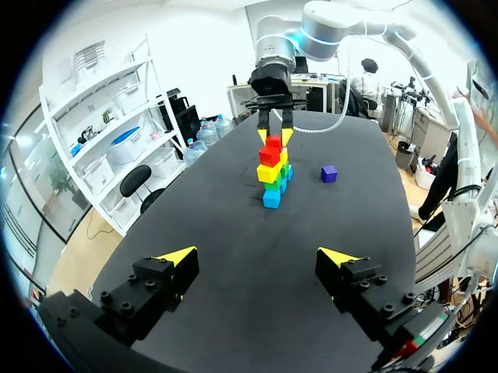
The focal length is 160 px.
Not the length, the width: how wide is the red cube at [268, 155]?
3.9 cm
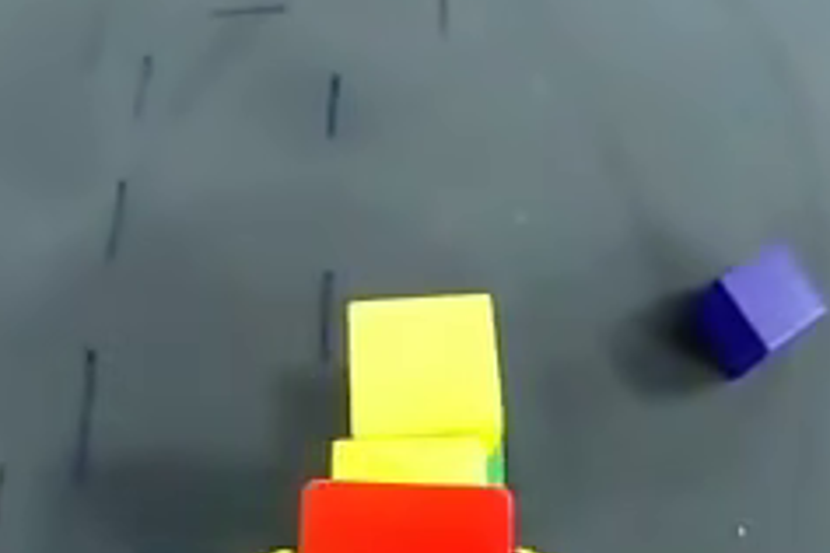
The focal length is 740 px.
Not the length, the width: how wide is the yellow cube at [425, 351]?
3.0 cm
